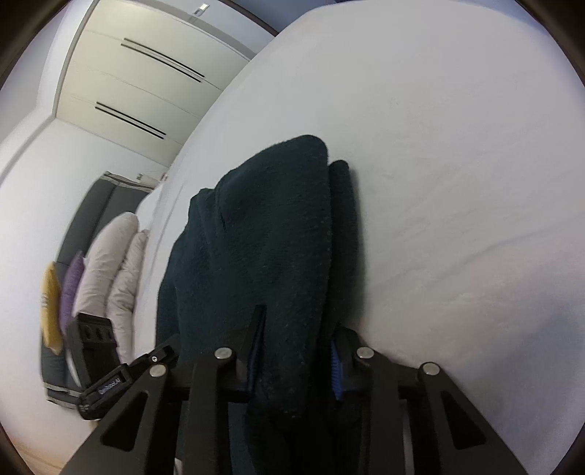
Question: What's the z-distance of the surface at (302, 386) from the camera?
Answer: 8.5 centimetres

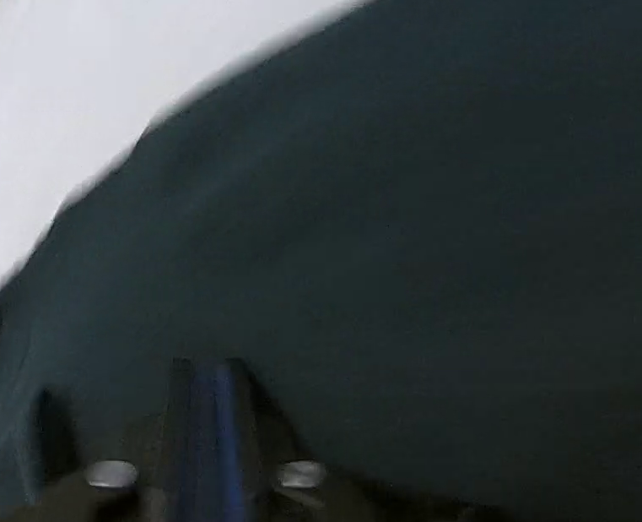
Question: What's the z-distance of the surface at (155, 508) from the camera?
Answer: 7.4 centimetres

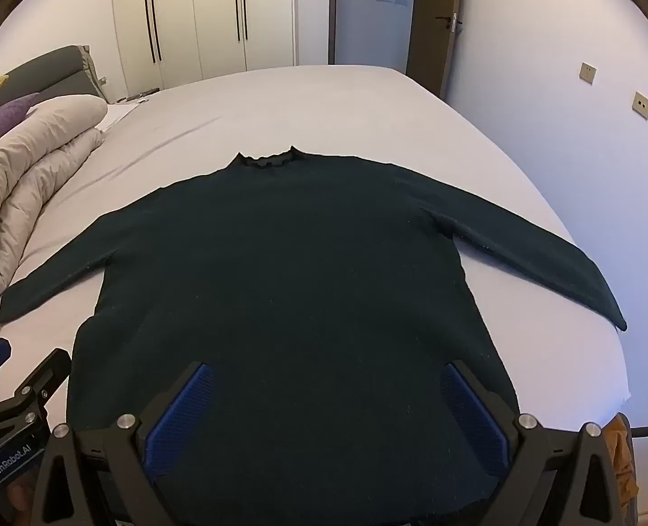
Question: What's the z-distance of the surface at (224, 370) from the camera?
Answer: 22.3 centimetres

